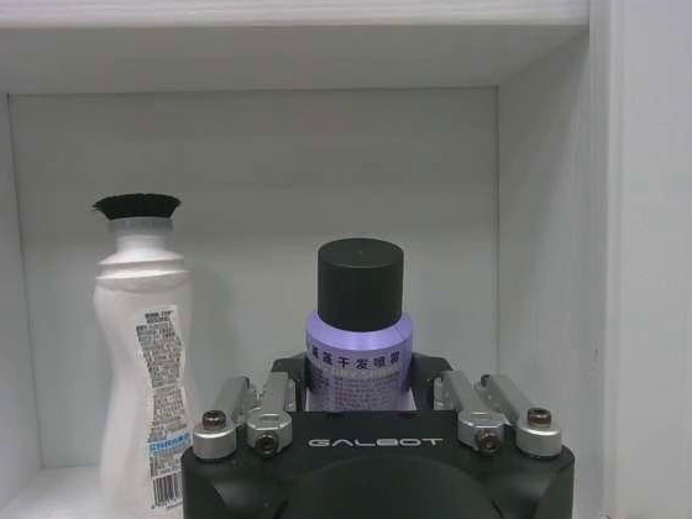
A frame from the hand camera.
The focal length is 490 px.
> distance camera the purple bottle at [358, 340]
Measure in inches.
7.8 inches.
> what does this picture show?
a black robot gripper is in front of a purple bottle with a black cap inside a white shelf, with a white bottle off to the left.
> Is the spot at pixel [89, 250] at a shallower depth than the cabinet at [258, 29]?
No.
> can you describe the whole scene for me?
this is a view into a white shelf compartment with plain walls. a white bottle with a black brush-like top stands on the left, and a purple bottle with a black cap and chinese writing is near the middle. a black and silver gripper marked galbot reaches in from the bottom.
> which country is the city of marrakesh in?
marrakesh is in morocco.
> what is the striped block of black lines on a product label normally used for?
it's a barcode, which gets scanned to identify the product, like at a checkout.
